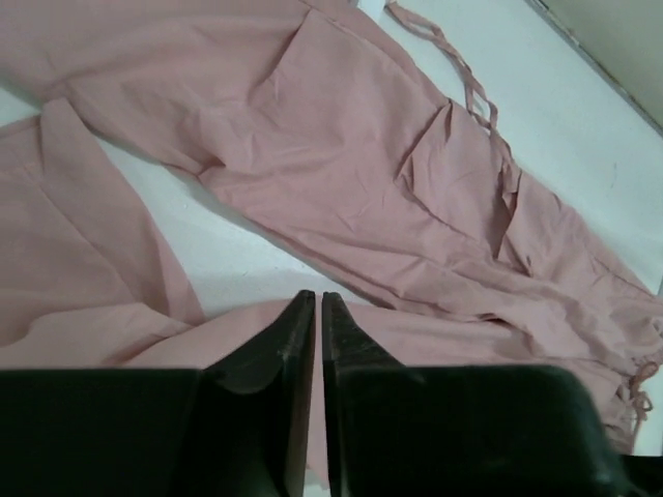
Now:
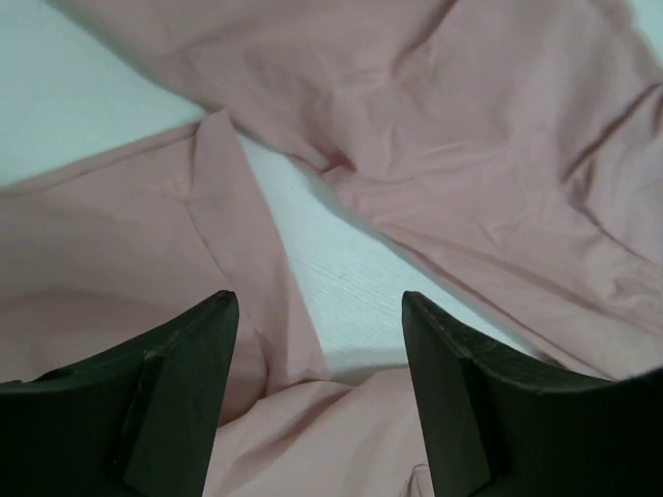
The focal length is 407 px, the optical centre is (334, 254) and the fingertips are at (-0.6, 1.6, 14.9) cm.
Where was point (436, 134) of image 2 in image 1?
[288, 141]
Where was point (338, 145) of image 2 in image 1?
[208, 150]
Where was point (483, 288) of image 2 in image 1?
[346, 262]
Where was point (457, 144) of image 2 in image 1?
[305, 147]
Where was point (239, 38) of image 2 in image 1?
[115, 73]
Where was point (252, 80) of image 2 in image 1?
[129, 106]
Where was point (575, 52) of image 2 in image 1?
[381, 84]
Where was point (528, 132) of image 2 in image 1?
[358, 138]
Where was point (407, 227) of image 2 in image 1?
[276, 217]
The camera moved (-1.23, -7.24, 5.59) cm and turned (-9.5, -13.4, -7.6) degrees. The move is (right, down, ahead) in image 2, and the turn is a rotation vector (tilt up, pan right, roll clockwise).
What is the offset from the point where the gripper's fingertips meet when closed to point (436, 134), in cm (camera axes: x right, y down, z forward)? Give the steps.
In image 1: (288, 141)
Lens distortion: small
Without the rotation = (288, 141) rotated by (9.5, 13.4, 7.6) degrees = (405, 64)
Disparity in y = 64 - 134 = -70 px
Pixels from centre = 64 - 254 = -190 px
Depth = (focal length * move down - pixels from centre * move ahead) / disparity = (407 * (-7.24) - (-190) * 5.59) / (-70) = (-2946.68 - (-1062.1)) / (-70) = -1884.58 / (-70) = 26.9 cm
Right of the camera = (x - centre x) * depth / focal length = (436 - 334) * 26.9 / 407 = 6.7 cm
Down from the camera = (y - centre y) * depth / focal length = (134 - 254) * 26.9 / 407 = -7.9 cm
Offset = (right, down, depth) - fingertips = (6.7, -7.9, 26.9) - (-0.6, 1.6, 14.9) = (7.3, -9.5, 12.0) cm
Is that point where the fingertips would close? no
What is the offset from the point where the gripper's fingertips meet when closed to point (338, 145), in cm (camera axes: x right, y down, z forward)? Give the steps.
In image 1: (208, 150)
Lens distortion: small
Without the rotation = (208, 150) rotated by (9.5, 13.4, 7.6) degrees = (322, 70)
Disparity in y = 70 - 145 = -75 px
Pixels from centre = 70 - 254 = -184 px
Depth = (focal length * move down - pixels from centre * move ahead) / disparity = (407 * (-7.24) - (-184) * 5.59) / (-75) = (-2946.68 - (-1028.56)) / (-75) = -1918.12 / (-75) = 25.6 cm
Right of the camera = (x - centre x) * depth / focal length = (338 - 334) * 25.6 / 407 = 0.3 cm
Down from the camera = (y - centre y) * depth / focal length = (145 - 254) * 25.6 / 407 = -6.9 cm
Offset = (right, down, depth) - fingertips = (0.3, -6.9, 25.6) - (-0.6, 1.6, 14.9) = (0.9, -8.5, 10.7) cm
Is that point where the fingertips would close? no
